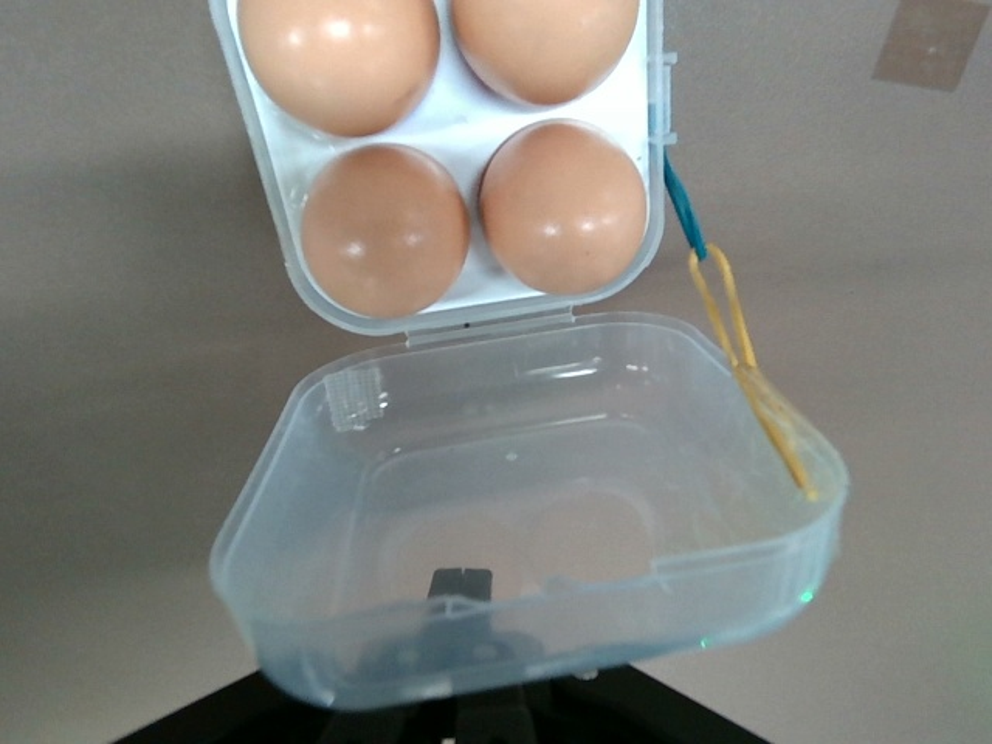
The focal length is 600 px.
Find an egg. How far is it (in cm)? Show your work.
Position in the image: (346, 65)
Opposite edges: (251, 68), (434, 68)
Apparent span = 434 - 251 = 183 px
True span ≈ 3.9 cm
Depth = focal length × true span / apparent span = 600 × 3.9 / 183 = 12.8 cm
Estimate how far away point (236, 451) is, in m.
0.22
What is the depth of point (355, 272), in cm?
14.5
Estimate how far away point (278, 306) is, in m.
0.20
